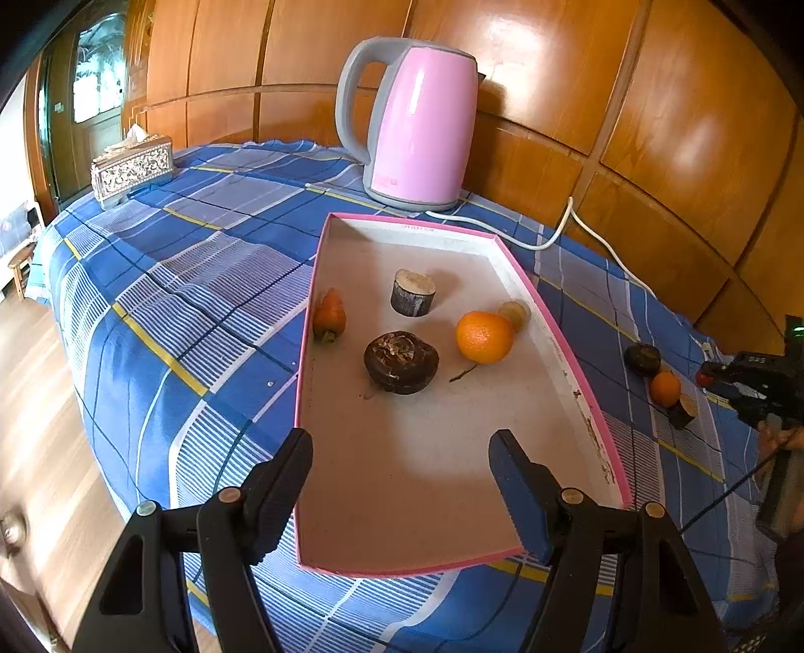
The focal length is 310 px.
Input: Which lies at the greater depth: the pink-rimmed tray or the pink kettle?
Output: That's the pink kettle.
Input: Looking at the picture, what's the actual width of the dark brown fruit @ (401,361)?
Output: Around 4.3 cm, I'd say.
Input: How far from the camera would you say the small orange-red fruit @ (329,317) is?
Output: The camera is 19.8 cm from the small orange-red fruit @ (329,317).
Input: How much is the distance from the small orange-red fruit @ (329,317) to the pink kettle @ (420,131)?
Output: Best guess: 28.1 cm.
